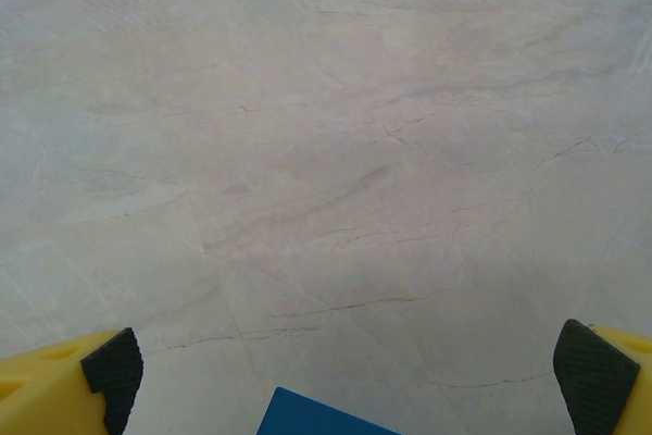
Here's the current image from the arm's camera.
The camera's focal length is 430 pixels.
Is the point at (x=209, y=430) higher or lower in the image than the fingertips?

lower

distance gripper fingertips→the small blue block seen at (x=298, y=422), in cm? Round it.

4

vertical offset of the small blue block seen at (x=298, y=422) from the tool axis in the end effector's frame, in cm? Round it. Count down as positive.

4

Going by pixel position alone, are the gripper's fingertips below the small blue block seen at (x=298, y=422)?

no

